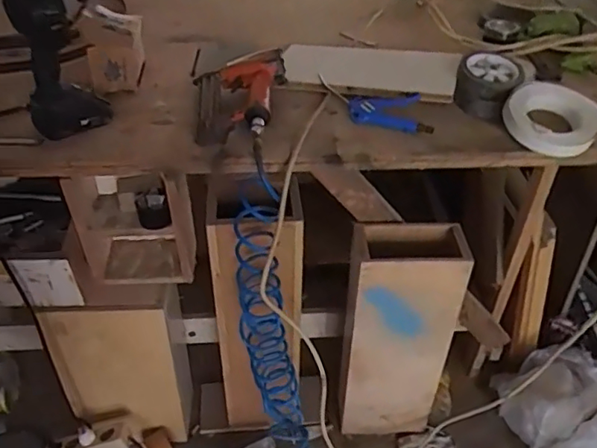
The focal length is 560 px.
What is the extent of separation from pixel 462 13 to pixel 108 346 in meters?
1.191

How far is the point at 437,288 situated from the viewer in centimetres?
110.2

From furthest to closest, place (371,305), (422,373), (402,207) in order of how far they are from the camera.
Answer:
(402,207) > (422,373) > (371,305)

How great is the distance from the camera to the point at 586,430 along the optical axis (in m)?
1.291

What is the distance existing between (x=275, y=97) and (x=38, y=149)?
0.435 metres

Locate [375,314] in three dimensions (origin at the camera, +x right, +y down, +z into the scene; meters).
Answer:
(0.159, 0.188, 1.152)

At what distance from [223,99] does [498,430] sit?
1.058m

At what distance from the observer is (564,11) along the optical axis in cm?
125.9

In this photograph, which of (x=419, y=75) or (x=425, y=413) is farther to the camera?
(x=425, y=413)

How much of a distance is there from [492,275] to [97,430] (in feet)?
3.287

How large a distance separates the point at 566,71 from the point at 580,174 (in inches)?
15.88

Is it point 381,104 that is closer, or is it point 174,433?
point 381,104

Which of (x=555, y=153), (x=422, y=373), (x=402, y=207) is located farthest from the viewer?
(x=402, y=207)

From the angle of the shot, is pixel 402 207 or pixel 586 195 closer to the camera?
pixel 586 195

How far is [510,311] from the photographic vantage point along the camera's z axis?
143.3cm

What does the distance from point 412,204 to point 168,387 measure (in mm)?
1122

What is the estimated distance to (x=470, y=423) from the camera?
1422 millimetres

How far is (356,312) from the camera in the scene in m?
1.148

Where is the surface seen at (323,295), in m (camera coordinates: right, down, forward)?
(0.080, 0.225, 1.752)

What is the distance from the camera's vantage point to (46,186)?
1.036 metres

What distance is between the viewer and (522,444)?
4.517ft

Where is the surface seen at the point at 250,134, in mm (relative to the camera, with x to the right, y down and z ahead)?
(-80, -149, 931)

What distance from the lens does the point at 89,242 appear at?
1.024 m
